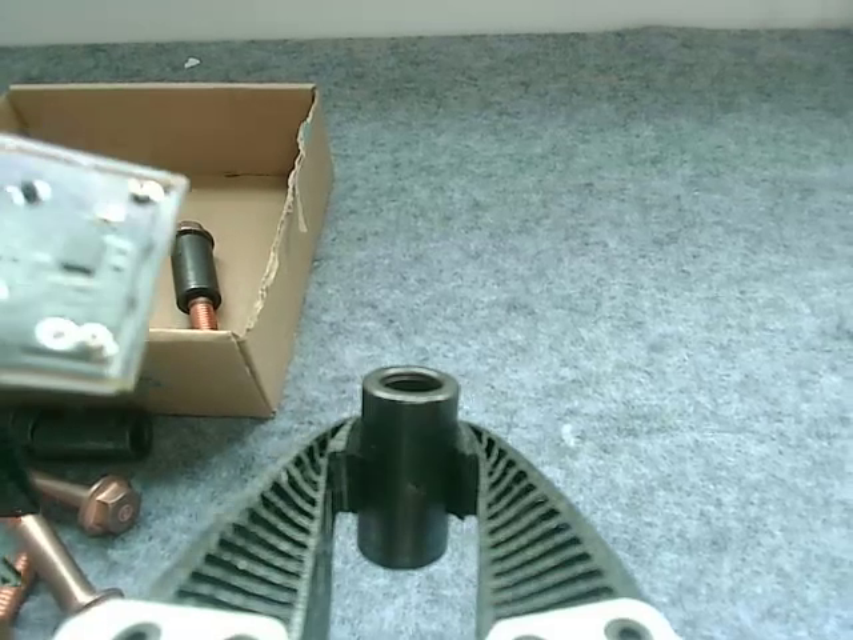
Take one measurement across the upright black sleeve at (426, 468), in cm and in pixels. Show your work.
True size: about 2.4 cm
Edge pixels: (344, 465), (475, 470)
Size in pixels = sqrt((475 - 344)^2 + (470 - 465)^2) = 131 px
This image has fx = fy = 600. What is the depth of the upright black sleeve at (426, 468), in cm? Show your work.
Depth = focal length * true size / size in pixels = 600 * 2.4 / 131 = 11.0 cm
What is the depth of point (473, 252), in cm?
28.3
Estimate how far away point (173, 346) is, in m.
0.194
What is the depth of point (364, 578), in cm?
19.3
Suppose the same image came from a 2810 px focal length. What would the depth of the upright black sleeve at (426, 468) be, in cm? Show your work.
Depth = focal length * true size / size in pixels = 2810 * 2.4 / 131 = 51.5 cm
